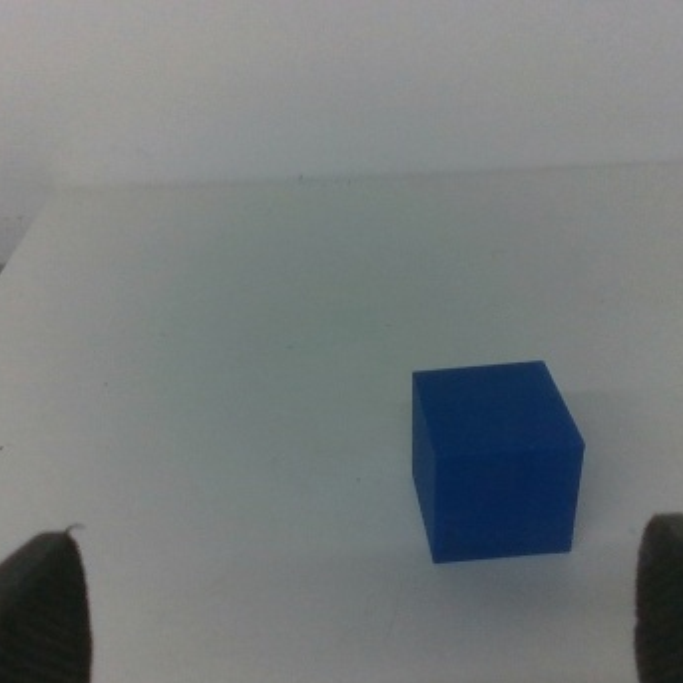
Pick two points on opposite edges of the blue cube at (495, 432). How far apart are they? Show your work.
True span ~ 6.8 cm
Endpoints: (490, 364), (506, 557)
Span in pixels = sqrt((506 - 490)**2 + (557 - 364)**2) = 194 px
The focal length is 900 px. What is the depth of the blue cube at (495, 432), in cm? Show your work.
Depth = focal length * true span / span in pixels = 900 * 6.8 / 194 = 31.5 cm
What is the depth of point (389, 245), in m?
0.527
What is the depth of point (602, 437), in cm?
37.5
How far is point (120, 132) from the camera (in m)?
0.599
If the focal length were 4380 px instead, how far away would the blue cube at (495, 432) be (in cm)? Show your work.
Depth = focal length * true span / span in pixels = 4380 * 6.8 / 194 = 153.5 cm
